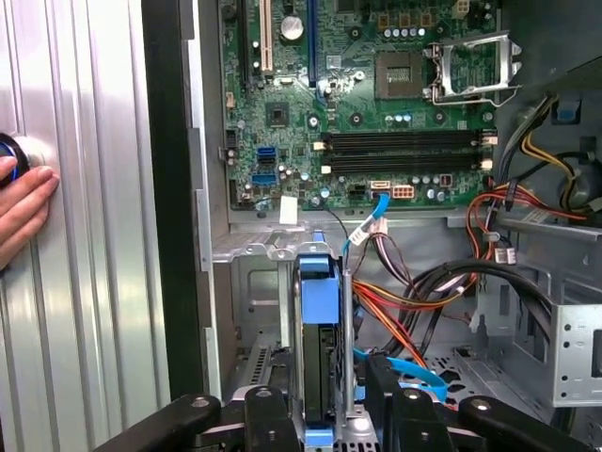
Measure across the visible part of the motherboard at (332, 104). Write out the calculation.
Physical size ≈ 24.4 cm
Edge pixels: (225, 104), (491, 104)
Size in the image = 491 - 225 = 266 px
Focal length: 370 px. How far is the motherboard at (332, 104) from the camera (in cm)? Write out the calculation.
Distance from the camera = focal length × physical size / size in the image = 370 × 24.4 / 266 = 33.9 cm
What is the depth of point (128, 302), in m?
0.39
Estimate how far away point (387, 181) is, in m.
0.34
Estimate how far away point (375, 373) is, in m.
0.13
